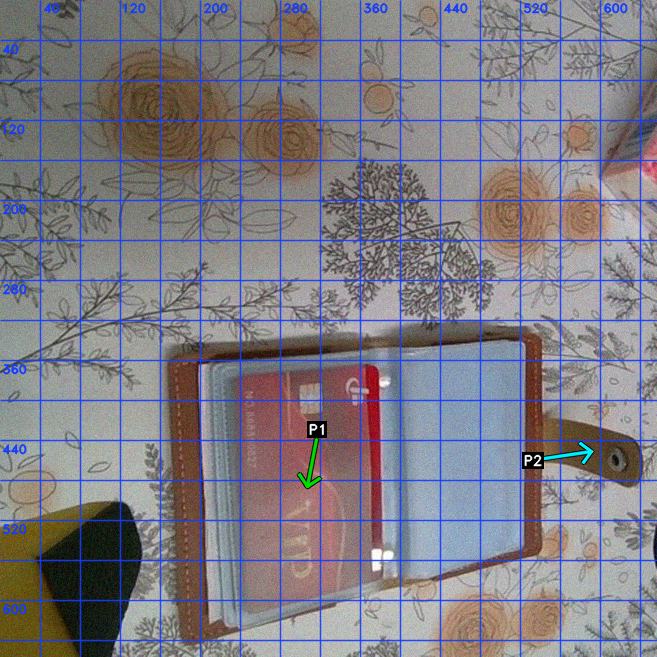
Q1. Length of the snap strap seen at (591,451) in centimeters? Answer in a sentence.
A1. My estimate is 5cm.

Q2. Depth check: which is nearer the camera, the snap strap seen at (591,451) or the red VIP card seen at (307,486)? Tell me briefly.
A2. Should be the red VIP card.

